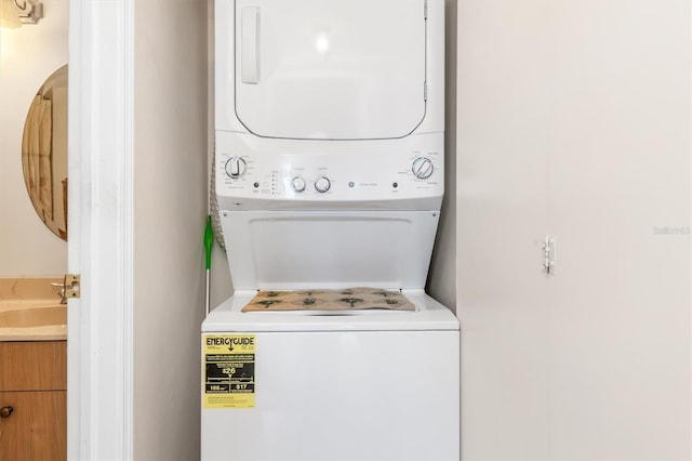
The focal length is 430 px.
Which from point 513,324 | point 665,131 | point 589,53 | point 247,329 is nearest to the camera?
point 665,131

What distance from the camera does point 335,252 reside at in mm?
1619

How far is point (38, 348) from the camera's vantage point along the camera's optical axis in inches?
58.2

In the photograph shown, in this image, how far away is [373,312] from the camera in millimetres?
1330

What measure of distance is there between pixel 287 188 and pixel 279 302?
1.23ft

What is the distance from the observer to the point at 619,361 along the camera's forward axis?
59 cm

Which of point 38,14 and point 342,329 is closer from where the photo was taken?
point 342,329

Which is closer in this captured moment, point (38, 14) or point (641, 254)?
point (641, 254)

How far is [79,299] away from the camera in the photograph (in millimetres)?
1065

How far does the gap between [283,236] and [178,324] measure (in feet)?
1.59

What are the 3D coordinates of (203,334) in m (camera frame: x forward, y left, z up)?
(1.20, 0.40, -0.29)

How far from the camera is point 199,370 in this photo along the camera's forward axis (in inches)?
69.6

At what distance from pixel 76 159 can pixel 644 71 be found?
117 cm

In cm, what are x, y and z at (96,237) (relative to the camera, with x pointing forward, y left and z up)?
(107, 62, -2)

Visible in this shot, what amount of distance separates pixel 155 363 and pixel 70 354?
0.26 m

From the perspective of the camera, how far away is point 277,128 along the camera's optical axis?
144cm

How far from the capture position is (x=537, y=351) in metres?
0.82

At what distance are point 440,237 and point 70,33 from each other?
1.30 metres

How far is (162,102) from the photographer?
1.34 meters

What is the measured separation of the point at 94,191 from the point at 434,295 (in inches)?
48.3

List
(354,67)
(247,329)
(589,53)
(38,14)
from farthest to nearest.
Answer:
(38,14), (354,67), (247,329), (589,53)

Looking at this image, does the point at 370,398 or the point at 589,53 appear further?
the point at 370,398

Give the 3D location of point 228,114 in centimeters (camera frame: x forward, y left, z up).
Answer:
(142, 39, 38)
